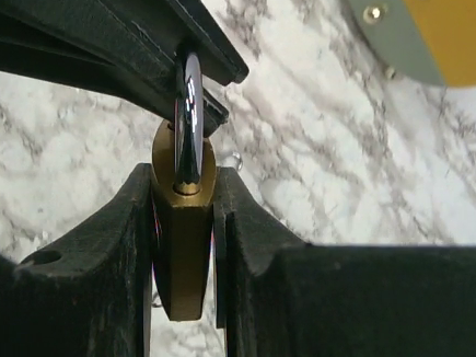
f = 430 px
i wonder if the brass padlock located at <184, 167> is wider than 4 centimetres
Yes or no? no
